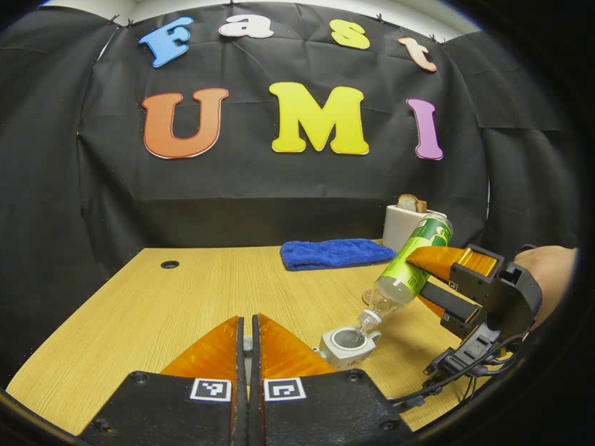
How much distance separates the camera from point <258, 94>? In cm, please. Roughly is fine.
63 centimeters.

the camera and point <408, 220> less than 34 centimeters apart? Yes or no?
No.

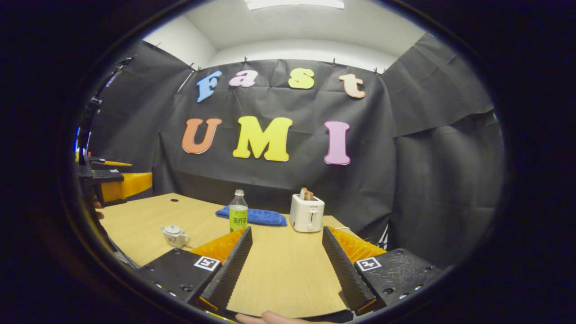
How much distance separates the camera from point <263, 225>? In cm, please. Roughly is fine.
63 centimeters.

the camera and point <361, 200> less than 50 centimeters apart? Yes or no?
No.

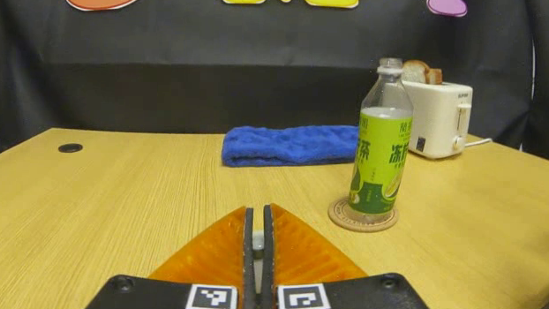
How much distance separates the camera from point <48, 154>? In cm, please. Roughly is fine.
41 centimeters.

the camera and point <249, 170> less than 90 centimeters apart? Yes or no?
Yes.

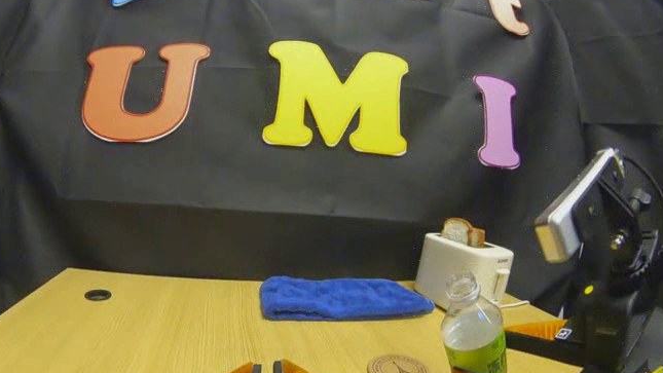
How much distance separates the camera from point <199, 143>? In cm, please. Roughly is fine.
65 centimeters.

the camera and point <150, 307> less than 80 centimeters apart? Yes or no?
Yes.

